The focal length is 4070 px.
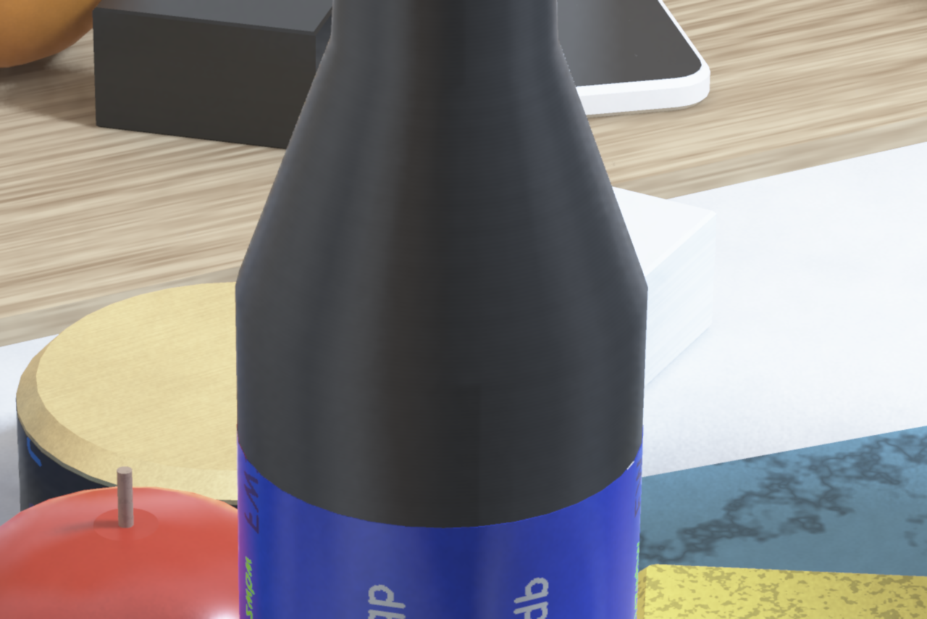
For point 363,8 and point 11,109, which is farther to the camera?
point 11,109

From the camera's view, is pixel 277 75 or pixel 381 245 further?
pixel 277 75

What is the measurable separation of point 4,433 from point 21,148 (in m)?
0.124

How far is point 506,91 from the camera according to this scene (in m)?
0.562

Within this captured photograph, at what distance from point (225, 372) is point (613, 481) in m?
0.209

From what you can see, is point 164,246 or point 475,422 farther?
point 164,246

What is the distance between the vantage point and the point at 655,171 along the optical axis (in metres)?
0.936

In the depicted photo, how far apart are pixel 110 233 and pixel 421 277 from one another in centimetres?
34.9

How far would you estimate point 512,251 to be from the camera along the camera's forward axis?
0.564 m

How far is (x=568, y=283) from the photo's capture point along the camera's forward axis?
57.0 centimetres

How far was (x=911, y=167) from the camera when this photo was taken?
956mm

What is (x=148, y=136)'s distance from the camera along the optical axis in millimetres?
950

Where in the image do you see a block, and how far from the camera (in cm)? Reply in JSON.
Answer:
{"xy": [208, 67], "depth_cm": 93.9}

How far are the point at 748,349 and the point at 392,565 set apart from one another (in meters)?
0.304

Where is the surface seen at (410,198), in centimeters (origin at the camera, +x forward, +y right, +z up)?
(56.2, -0.7, 1.5)

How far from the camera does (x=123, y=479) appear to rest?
0.661 m

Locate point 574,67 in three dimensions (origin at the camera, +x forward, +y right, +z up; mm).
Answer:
(967, 26, 57)

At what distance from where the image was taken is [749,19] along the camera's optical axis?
101.5cm
